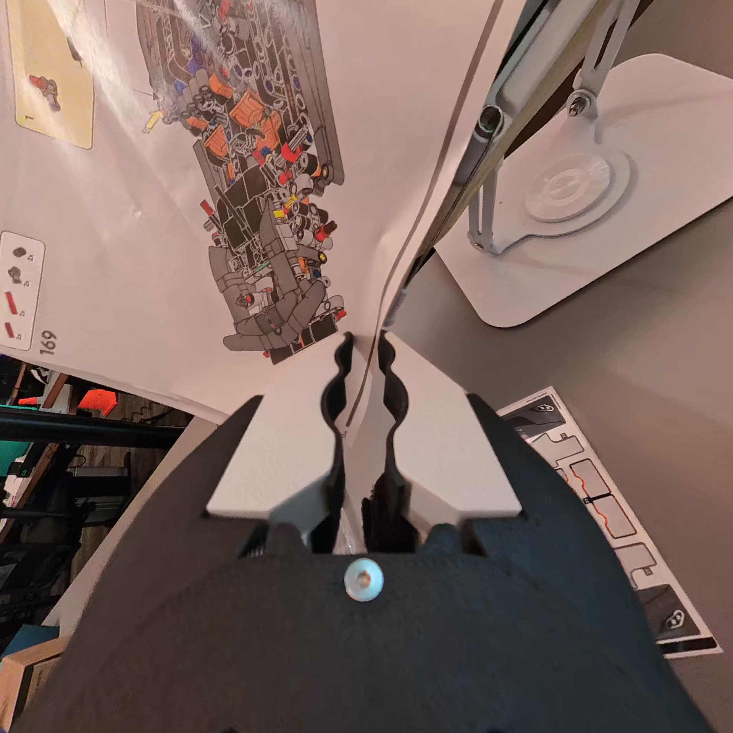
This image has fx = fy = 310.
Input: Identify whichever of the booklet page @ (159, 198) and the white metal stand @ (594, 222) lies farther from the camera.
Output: the white metal stand
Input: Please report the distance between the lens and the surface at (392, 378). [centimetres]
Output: ~10.5 centimetres
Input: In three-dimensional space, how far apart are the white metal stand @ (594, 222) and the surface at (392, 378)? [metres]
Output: ~0.257 metres
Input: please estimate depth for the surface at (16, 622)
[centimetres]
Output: ~286.2 centimetres
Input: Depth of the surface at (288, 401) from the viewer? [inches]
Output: ~3.6 inches
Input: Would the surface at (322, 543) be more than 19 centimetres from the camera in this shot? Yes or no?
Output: yes
